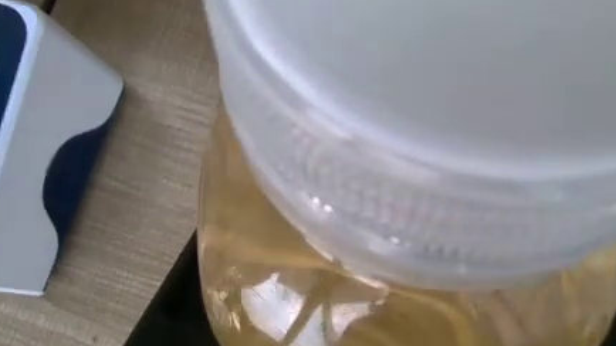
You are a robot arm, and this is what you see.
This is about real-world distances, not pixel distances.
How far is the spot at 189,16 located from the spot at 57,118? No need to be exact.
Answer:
roughly 10 cm
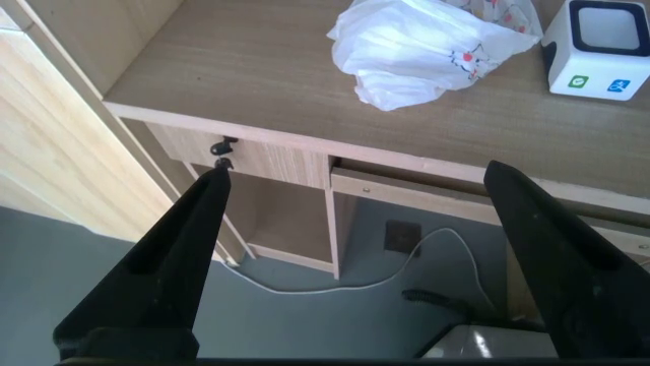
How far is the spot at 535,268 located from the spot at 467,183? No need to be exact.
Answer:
roughly 42 cm
